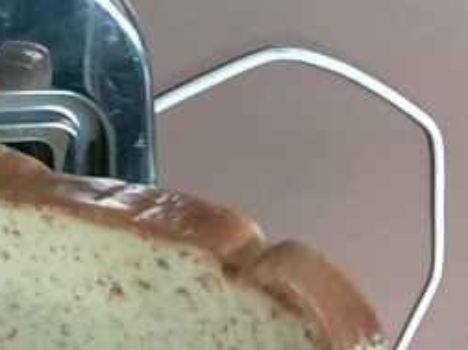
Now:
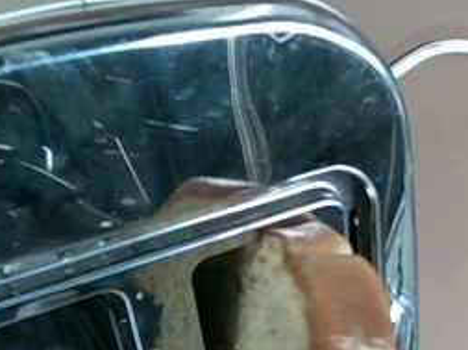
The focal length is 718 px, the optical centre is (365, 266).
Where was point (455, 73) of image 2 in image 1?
[300, 81]
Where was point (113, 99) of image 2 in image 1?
out of view
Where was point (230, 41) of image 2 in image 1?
out of view
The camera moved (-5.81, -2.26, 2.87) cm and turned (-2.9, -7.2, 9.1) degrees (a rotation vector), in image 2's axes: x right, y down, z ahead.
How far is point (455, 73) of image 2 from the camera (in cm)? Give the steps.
In image 1: (300, 81)
Lens distortion: small
With the camera's turn undone = (300, 81) rotated by (2.9, 7.2, -9.1) degrees = (358, 49)
Shift in x = 358 - 455 = -97 px
Pixels from centre = 358 - 365 = -7 px
Depth = (focal length · move right - pixels from centre · move ahead) / shift = (718 · (-5.81) - (-7) · 2.87) / (-97) = (-4171.58 - (-20.09)) / (-97) = -4151.49 / (-97) = 42.8 cm
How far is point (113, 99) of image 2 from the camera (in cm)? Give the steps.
In image 1: out of view, so can't triangulate
Depth ≈ 14.1 cm
